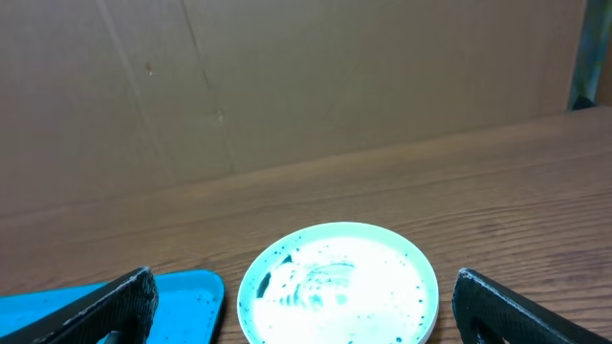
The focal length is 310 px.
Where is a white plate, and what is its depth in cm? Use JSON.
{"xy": [338, 286], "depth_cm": 31.3}
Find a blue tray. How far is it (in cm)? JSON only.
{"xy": [192, 290], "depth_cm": 36.2}
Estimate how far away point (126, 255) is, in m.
0.46
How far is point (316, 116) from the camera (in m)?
0.60
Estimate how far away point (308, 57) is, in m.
0.55
